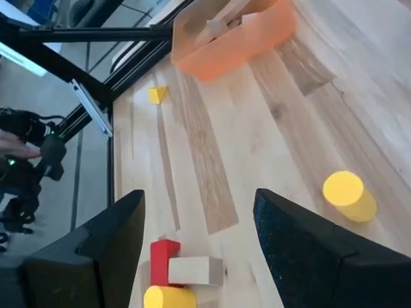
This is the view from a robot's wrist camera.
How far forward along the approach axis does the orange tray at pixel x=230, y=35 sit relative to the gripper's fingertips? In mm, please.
334 millimetres
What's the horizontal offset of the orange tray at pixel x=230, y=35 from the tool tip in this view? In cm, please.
7.0 centimetres right
